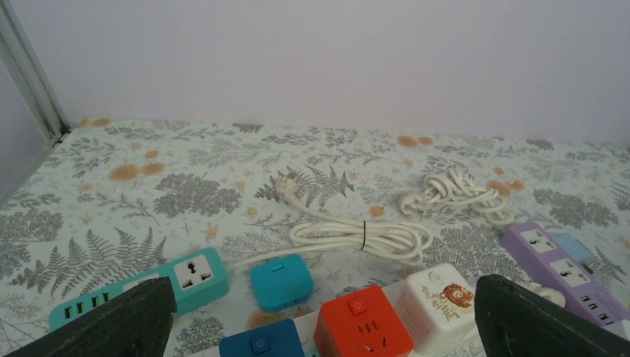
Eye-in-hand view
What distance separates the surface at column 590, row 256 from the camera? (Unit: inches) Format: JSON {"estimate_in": 16.6}
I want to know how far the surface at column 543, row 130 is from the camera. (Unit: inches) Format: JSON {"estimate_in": 26.4}
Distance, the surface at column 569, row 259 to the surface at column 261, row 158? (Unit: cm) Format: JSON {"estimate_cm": 45.9}
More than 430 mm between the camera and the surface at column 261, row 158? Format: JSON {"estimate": true}
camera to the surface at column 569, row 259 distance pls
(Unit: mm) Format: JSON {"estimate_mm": 407}
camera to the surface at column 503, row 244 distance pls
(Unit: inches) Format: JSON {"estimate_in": 17.7}
